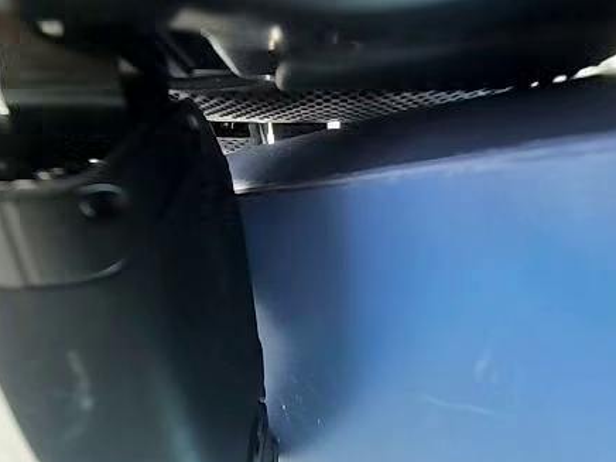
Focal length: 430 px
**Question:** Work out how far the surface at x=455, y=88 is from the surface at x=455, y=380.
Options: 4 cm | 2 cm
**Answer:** 4 cm

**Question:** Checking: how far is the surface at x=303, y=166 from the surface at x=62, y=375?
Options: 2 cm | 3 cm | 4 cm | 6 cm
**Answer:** 4 cm

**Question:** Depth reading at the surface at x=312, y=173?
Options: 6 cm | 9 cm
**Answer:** 6 cm

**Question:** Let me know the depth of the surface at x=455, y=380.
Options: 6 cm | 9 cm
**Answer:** 6 cm

